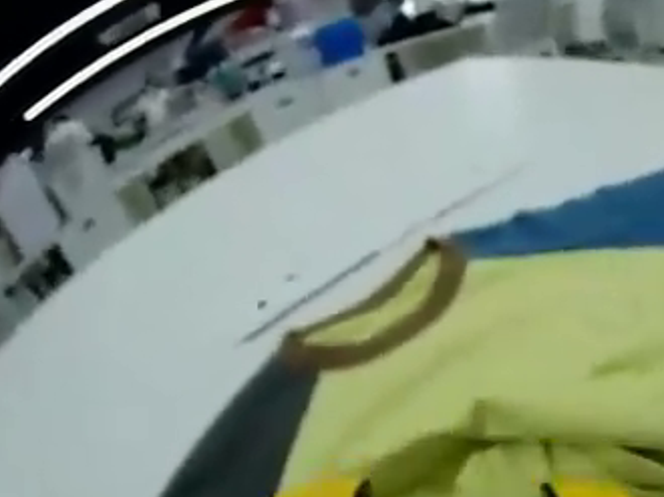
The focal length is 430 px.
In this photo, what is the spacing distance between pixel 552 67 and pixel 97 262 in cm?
93.9

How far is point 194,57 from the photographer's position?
5251mm

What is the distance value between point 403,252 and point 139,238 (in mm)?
587

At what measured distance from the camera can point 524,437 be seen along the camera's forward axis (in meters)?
0.124

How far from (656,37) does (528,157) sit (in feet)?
13.901

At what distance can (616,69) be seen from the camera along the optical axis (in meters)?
0.564

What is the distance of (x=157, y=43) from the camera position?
5073 mm

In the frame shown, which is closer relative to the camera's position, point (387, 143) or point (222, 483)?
point (222, 483)

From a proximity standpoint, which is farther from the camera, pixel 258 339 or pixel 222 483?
pixel 258 339

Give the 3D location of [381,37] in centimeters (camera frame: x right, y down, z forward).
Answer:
(23.3, -135.2, 249.8)

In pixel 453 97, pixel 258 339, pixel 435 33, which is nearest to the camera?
pixel 258 339

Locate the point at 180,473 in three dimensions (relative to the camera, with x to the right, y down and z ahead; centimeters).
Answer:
(-9.8, 12.4, 21.7)

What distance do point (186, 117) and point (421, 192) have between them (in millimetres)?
5269

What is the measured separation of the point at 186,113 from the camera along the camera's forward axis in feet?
16.921

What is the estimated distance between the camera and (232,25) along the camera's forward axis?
5.259 meters

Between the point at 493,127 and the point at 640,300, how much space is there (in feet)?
1.160

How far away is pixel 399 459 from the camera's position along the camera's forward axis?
13.7 centimetres

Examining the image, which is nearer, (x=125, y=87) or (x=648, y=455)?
(x=648, y=455)

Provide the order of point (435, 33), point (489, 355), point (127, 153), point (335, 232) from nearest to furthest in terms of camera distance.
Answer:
point (489, 355) → point (335, 232) → point (435, 33) → point (127, 153)

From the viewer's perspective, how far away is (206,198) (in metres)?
0.729

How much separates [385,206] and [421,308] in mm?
167

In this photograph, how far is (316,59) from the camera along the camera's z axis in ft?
8.259

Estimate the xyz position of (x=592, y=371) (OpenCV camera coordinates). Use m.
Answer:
(0.113, 0.053, 0.157)
